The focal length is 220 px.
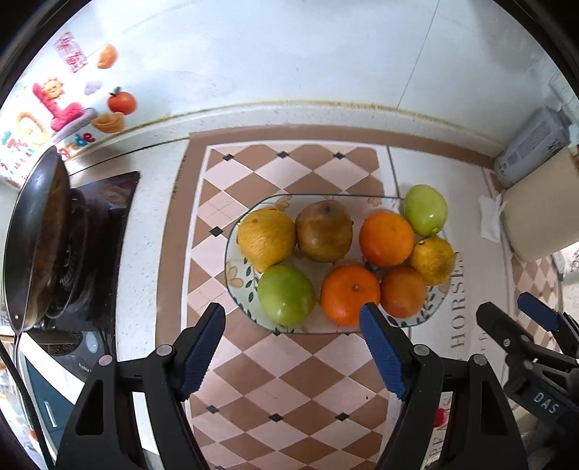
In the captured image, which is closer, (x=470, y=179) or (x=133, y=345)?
(x=133, y=345)

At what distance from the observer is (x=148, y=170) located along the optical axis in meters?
0.311

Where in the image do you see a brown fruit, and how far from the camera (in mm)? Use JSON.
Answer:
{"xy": [324, 231], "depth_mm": 201}

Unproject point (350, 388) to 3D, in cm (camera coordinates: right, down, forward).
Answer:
(7.1, 17.2, 22.2)

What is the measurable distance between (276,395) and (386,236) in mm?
221

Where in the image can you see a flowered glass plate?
(235, 285)

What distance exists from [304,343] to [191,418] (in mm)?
196

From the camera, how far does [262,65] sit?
216mm

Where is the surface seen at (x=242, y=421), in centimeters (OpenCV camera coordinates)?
(-6.2, 22.3, 21.2)

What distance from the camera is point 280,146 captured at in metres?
0.309

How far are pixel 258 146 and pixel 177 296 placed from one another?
0.798 ft

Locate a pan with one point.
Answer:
[33,239]

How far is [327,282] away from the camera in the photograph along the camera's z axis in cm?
21.2

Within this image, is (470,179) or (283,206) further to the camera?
(470,179)

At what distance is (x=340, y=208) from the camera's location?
0.211m

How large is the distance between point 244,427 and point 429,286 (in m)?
0.297

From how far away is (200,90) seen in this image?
0.245 m

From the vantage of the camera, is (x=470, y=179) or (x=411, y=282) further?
(x=470, y=179)

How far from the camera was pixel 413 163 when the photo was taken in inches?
11.73

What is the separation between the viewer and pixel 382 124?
0.298 meters
